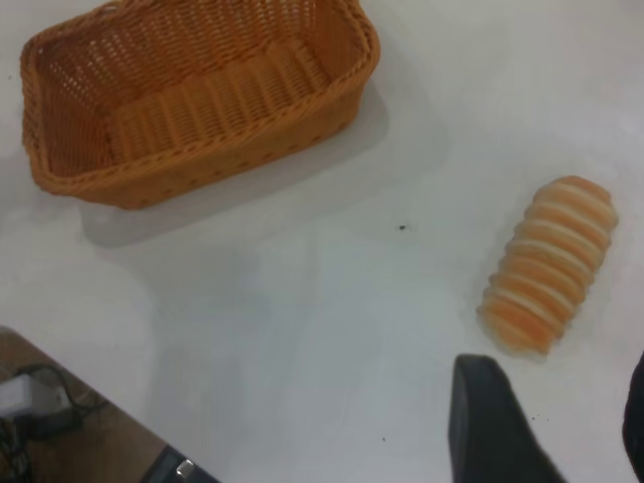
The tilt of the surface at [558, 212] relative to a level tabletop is 5°.
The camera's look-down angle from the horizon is 59°.
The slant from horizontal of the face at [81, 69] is 83°.
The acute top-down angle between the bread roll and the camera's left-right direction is 59°.
